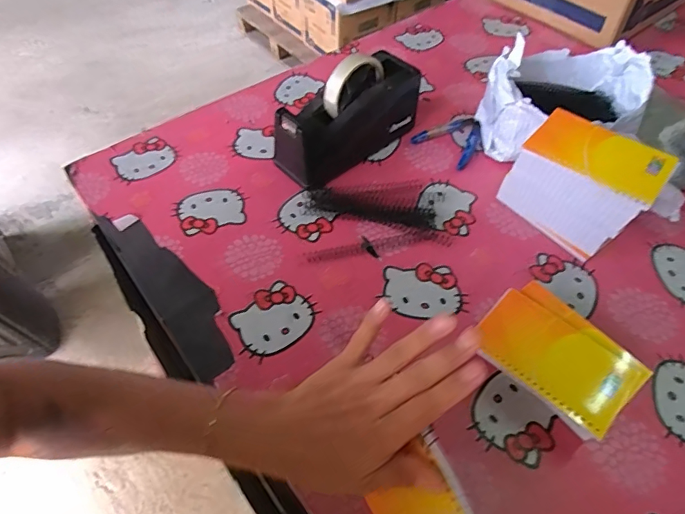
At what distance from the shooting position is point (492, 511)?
0.391 metres

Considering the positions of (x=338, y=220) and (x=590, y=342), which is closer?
(x=590, y=342)

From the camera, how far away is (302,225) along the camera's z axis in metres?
0.577

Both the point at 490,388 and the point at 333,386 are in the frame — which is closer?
the point at 333,386

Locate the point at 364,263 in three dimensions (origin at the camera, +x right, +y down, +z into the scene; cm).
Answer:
(2.5, 0.7, 54.2)

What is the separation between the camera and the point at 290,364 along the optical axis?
1.532ft

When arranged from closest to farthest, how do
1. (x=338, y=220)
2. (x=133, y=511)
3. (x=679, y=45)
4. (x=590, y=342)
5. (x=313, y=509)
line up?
(x=313, y=509) → (x=590, y=342) → (x=338, y=220) → (x=679, y=45) → (x=133, y=511)

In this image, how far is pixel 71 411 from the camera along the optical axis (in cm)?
34.4

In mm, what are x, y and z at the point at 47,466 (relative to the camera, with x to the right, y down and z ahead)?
(-779, 553, 1253)

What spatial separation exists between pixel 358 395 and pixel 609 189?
0.323m

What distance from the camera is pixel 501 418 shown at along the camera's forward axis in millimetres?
437

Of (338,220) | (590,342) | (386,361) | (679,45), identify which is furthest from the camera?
(679,45)

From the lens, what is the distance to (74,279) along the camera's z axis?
1.626 metres

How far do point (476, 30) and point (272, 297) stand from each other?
0.673 m

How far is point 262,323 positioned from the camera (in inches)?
19.49

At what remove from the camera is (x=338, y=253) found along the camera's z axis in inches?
21.68

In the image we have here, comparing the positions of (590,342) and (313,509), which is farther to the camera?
(590,342)

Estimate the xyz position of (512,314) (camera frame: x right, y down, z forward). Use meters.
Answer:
(0.163, 0.055, 0.457)

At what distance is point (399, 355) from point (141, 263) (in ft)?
1.155

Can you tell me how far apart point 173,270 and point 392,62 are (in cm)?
38.6

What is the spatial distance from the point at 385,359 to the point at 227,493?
42.20 inches

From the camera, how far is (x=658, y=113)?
0.784 meters

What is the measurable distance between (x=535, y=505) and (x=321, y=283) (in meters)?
0.287
